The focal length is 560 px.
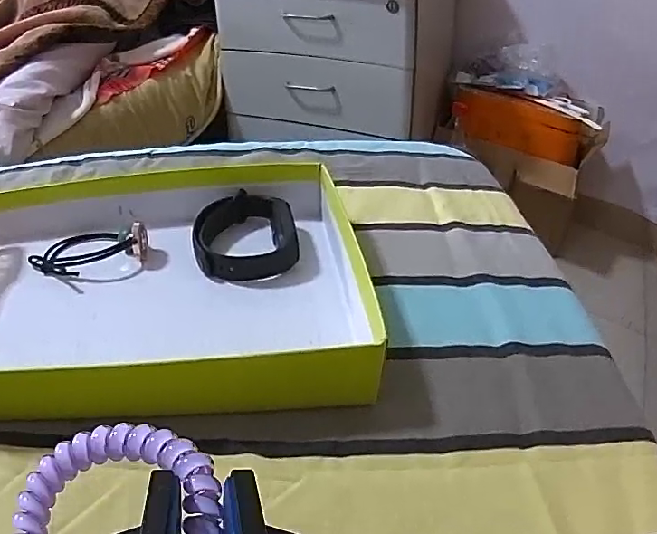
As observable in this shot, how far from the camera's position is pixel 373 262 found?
0.297 meters

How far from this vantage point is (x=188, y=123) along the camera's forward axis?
103.2 centimetres

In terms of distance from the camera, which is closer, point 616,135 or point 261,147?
point 261,147

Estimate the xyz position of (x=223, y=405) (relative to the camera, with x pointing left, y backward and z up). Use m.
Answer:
(0.039, -0.202, -0.052)

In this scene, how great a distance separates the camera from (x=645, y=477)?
0.630 ft

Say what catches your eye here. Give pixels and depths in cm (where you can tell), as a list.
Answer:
- lime-green tray [83,394]: 18.7 cm
- black band [246,240]
- black elastic [90,252]: 28.9 cm
- white nightstand [328,50]: 96.2 cm
- purple spiral hair tie [110,443]

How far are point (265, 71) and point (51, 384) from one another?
946 millimetres

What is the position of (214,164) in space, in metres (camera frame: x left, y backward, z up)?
(0.079, -0.386, 0.074)

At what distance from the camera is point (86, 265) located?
27.8cm

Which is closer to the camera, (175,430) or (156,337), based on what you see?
(175,430)

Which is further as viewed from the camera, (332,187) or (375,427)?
(332,187)

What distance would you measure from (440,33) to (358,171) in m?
0.850

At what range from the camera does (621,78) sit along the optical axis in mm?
1160

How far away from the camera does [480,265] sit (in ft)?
0.982

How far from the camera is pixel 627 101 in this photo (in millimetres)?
1181

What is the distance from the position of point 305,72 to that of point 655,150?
88.7 cm

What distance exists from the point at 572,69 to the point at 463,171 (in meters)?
1.037

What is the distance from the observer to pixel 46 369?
17.6 cm
